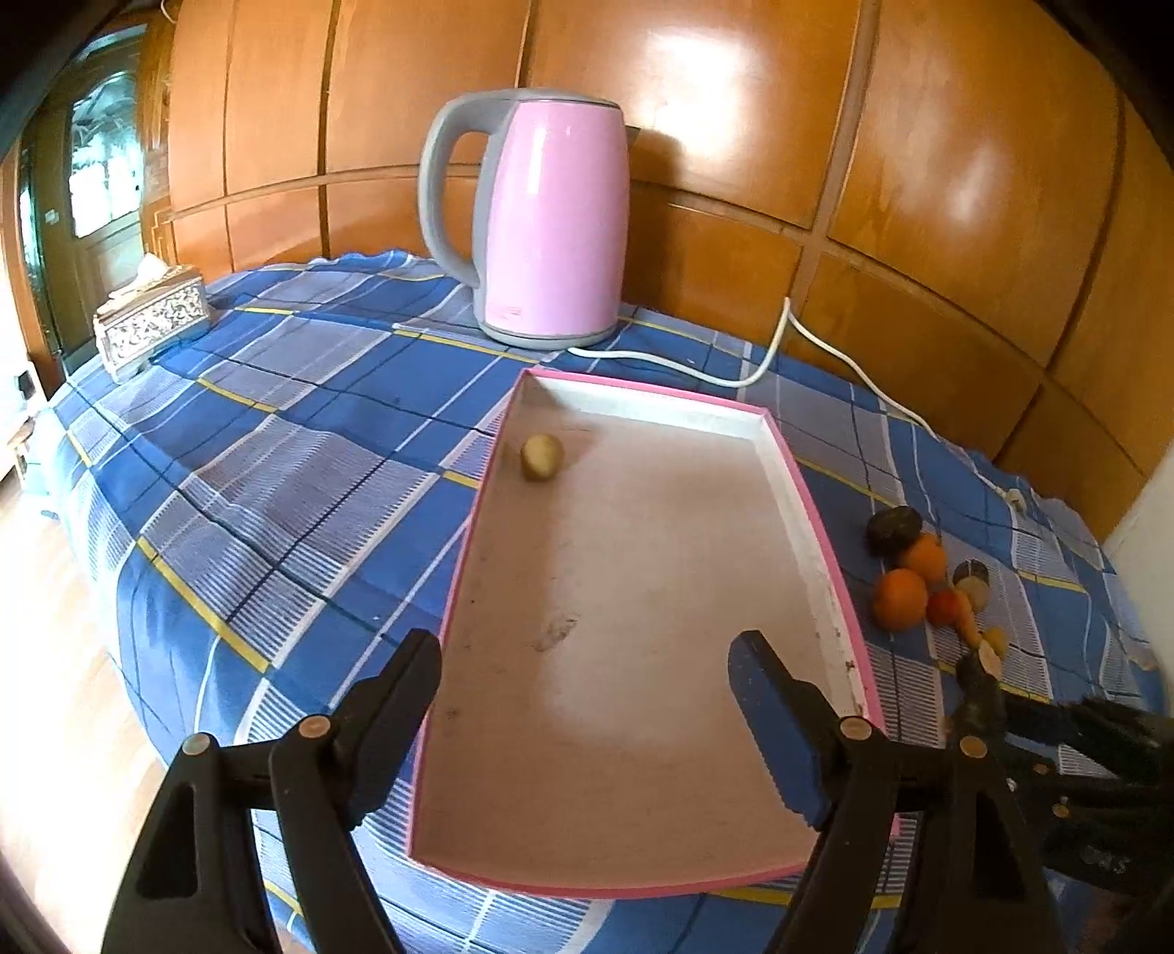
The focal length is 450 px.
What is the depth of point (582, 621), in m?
0.204
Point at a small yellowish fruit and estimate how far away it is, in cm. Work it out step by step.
Position in the image: (541, 456)
Opposite edges: (542, 434), (542, 481)
Size in pixels = 481 − 434 = 47 px
Physical size ≈ 2.7 cm
Depth = focal length × physical size / size in pixels = 450 × 2.7 / 47 = 25.9 cm
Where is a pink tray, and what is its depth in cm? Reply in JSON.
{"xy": [825, 543], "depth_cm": 22.4}
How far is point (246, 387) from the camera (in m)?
0.322
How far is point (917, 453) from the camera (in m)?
0.379
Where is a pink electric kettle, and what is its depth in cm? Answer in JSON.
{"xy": [547, 219], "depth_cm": 31.2}
